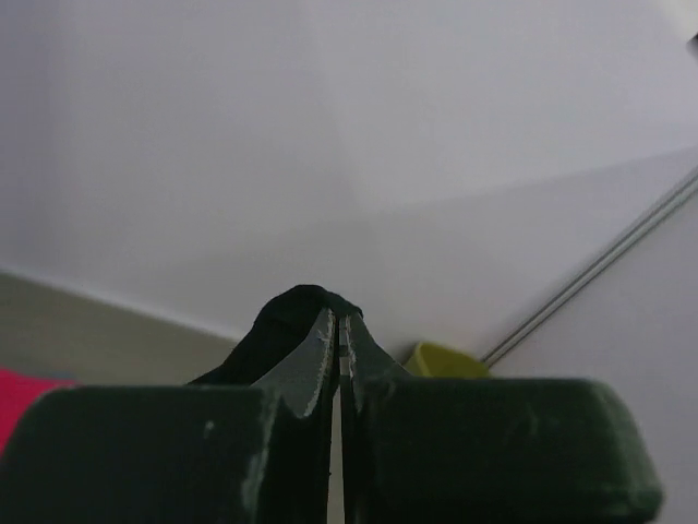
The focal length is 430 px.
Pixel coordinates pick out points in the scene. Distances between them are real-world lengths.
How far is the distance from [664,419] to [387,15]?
862mm

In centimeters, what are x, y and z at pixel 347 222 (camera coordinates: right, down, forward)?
(-0.5, -8.0, 81.0)

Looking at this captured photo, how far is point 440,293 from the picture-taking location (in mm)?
980

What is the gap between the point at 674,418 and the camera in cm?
78.6

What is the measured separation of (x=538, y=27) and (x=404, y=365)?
783mm

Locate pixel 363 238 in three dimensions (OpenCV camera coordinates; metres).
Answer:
(0.027, -0.051, 0.842)

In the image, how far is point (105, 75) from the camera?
0.584 metres

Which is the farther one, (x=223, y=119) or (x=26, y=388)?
(x=223, y=119)

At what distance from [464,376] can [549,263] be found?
1.255 ft

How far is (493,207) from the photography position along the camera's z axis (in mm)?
854

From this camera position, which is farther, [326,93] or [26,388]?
[326,93]

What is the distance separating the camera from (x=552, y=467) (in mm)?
30

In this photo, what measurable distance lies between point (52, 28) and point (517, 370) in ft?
3.697

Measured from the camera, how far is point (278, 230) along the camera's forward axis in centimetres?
79.4

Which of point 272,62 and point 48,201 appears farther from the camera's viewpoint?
point 48,201

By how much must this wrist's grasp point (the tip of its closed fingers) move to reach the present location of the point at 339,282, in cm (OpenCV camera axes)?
(-1.8, 1.9, 75.4)

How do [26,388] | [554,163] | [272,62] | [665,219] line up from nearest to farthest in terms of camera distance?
[26,388] → [272,62] → [554,163] → [665,219]

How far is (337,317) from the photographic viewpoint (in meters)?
0.134

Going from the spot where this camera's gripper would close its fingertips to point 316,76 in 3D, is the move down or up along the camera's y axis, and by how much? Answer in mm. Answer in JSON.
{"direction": "up", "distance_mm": 299}

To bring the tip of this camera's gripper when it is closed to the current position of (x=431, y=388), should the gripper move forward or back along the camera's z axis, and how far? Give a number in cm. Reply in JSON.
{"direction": "back", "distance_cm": 11.5}

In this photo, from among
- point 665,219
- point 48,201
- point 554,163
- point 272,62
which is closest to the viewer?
point 272,62

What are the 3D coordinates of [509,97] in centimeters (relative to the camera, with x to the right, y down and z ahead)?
(26.9, -28.0, 71.6)

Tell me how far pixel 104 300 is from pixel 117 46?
1.455 feet

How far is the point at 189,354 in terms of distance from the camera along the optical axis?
81.2 cm

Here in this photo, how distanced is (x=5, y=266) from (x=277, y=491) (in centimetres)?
89.7

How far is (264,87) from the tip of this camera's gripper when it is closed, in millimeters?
573

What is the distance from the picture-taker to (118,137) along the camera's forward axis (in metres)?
0.637
